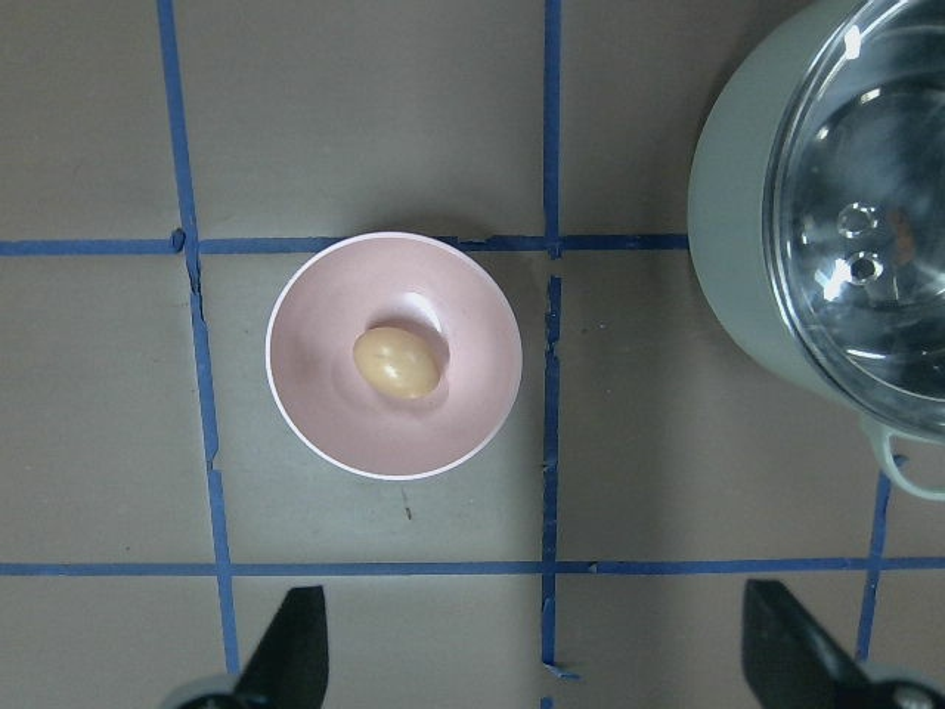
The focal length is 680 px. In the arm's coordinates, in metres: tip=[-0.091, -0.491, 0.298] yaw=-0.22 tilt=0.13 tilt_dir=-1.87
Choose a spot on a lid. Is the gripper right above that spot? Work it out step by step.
Lid: at (854, 198)
Spot straight below the gripper: (501, 352)
Offset right in the picture ≈ 0.207 m
Offset up in the picture ≈ 0.089 m
Picture right, in the arm's axes = (cos(yaw), sin(yaw)) = (cos(-0.22), sin(-0.22)) = (0.976, -0.218)
Picture up, in the arm's axes = (-sin(yaw), cos(yaw)) = (0.218, 0.976)
Move = offset right · picture right + offset up · picture up = 0.207 · (0.976, -0.218) + 0.089 · (0.218, 0.976) = (0.221, 0.042) m
New position = tip + move = (-0.091, -0.491) + (0.221, 0.042) = (0.130, -0.449) m
Length of the move = √(0.221² + 0.042²) = 0.225 m
Lined up (within 0.02 m)? 0.225 ≥ 0.02, so no
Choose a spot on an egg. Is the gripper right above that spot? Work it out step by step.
Egg: at (394, 362)
Spot straight below the gripper: (501, 352)
Offset right in the picture ≈ -0.067 m
Offset up in the picture ≈ -0.009 m
Picture right, in the arm's axes = (cos(yaw), sin(yaw)) = (cos(-0.22), sin(-0.22)) = (0.976, -0.218)
Picture up, in the arm's axes = (-sin(yaw), cos(yaw)) = (0.218, 0.976)
Move = offset right · picture right + offset up · picture up = -0.067 · (0.976, -0.218) + (-0.009) · (0.218, 0.976) = (-0.067, 0.006) m
New position = tip + move = (-0.091, -0.491) + (-0.067, 0.006) = (-0.158, -0.485) m
Length of the move = √((-0.067)² + 0.006²) = 0.067 m
Lined up (within 0.02 m)? 0.067 ≥ 0.02, so no
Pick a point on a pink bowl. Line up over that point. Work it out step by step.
Pink bowl: at (408, 281)
Spot straight below the gripper: (501, 352)
Offset right in the picture ≈ -0.060 m
Offset up in the picture ≈ 0.039 m
Picture right, in the arm's axes = (cos(yaw), sin(yaw)) = (cos(-0.22), sin(-0.22)) = (0.976, -0.218)
Picture up, in the arm's axes = (-sin(yaw), cos(yaw)) = (0.218, 0.976)
Move = offset right · picture right + offset up · picture up = -0.060 · (0.976, -0.218) + 0.039 · (0.218, 0.976) = (-0.050, 0.051) m
New position = tip + move = (-0.091, -0.491) + (-0.050, 0.051) = (-0.141, -0.440) m
Length of the move = √((-0.050)² + 0.051²) = 0.071 m
Lined up before the move (within 0.02 m)? 0.071 ≥ 0.02, so no
